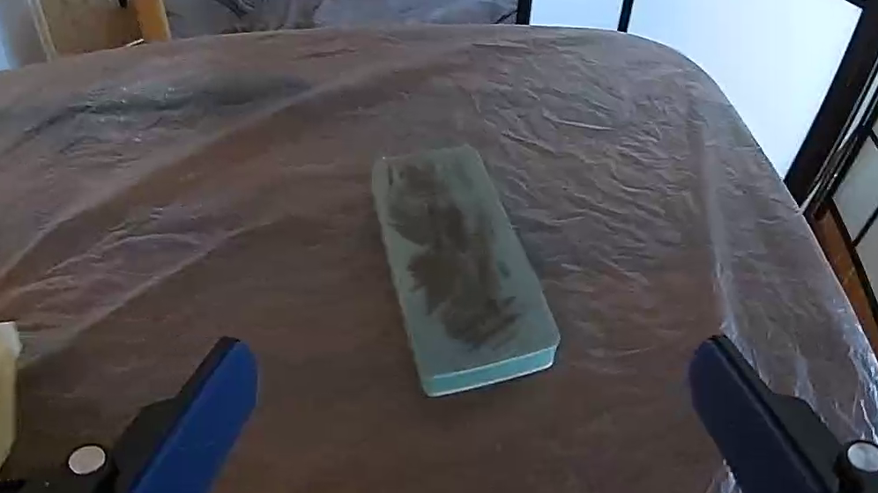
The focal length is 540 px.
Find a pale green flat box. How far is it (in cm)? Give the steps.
Position in the image: (460, 275)
Endpoints: (392, 284), (523, 248)
Apparent span = √((523 − 392)² + (284 − 248)²) = 136 px
Physical span ≈ 4.2 cm
Distance = focal length × physical span / apparent span = 540 × 4.2 / 136 = 16.7 cm
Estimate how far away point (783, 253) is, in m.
0.184
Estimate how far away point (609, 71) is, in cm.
26.8
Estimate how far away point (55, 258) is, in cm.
16.2
